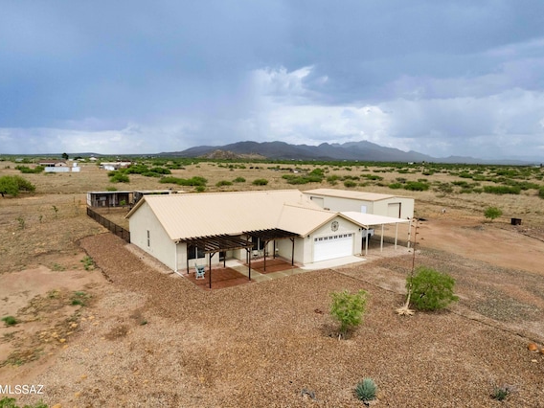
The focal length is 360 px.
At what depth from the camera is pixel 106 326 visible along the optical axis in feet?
43.6

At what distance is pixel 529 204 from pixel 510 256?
1174 inches

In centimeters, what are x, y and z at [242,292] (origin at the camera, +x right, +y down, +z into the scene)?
(-139, 420, 1679)

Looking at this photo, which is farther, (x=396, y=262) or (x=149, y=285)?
(x=396, y=262)

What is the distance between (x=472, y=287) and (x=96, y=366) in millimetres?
17234

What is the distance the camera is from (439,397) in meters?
9.42

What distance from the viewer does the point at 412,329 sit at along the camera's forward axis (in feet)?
43.8

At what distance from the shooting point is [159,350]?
11.7 m

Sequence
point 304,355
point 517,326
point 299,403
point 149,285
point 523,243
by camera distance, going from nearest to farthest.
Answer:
1. point 299,403
2. point 304,355
3. point 517,326
4. point 149,285
5. point 523,243

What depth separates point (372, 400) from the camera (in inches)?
363

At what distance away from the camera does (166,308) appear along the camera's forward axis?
14860 mm

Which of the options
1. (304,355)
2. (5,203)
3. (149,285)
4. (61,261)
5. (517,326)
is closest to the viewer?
(304,355)

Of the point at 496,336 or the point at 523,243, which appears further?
the point at 523,243

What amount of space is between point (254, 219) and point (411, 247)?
12335mm

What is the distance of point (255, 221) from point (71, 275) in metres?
11.0

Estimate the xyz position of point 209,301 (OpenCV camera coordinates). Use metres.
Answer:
(-2.78, 4.31, 15.69)

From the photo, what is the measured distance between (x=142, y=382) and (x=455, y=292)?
1473 centimetres

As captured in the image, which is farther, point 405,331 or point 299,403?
point 405,331

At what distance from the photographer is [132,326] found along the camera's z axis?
13317 mm

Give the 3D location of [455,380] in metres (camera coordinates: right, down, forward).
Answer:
(5.22, 5.04, 10.20)

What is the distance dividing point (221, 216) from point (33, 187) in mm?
46582

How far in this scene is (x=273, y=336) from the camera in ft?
41.4

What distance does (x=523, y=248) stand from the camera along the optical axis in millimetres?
27236
